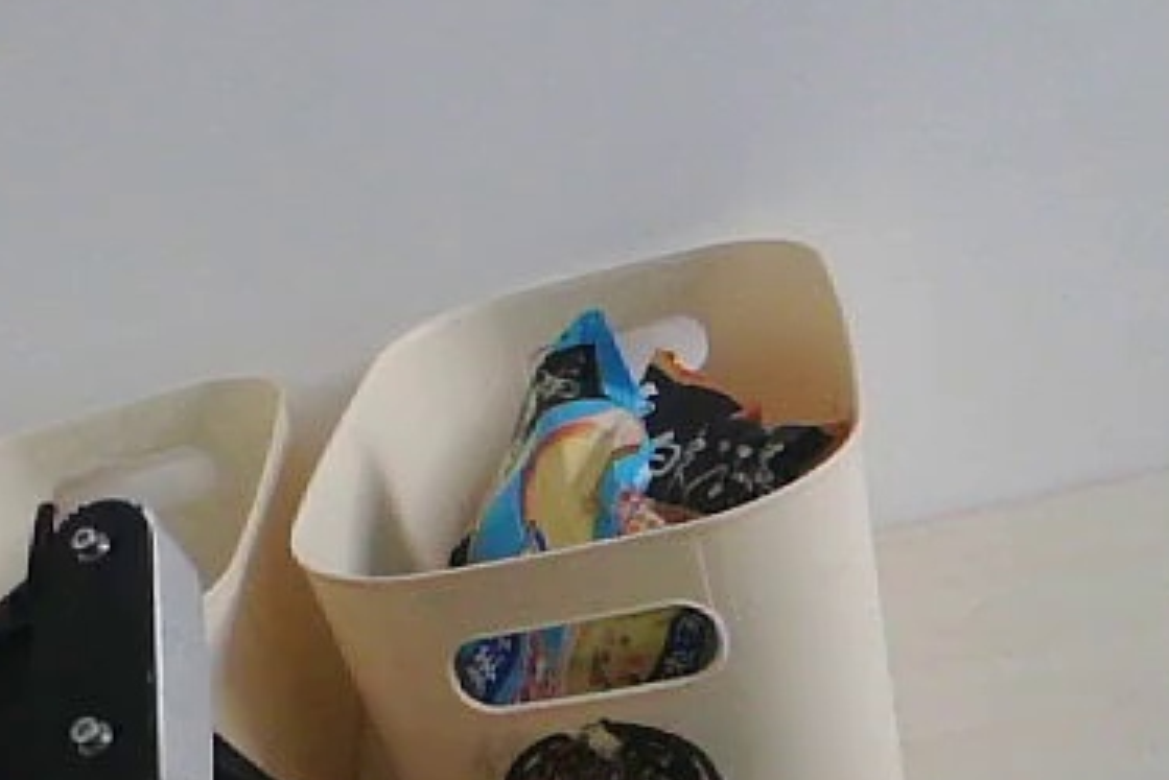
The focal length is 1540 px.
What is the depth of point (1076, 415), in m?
0.64
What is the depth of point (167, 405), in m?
0.68
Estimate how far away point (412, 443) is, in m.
0.62
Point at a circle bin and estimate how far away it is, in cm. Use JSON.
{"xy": [791, 722], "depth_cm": 45.5}
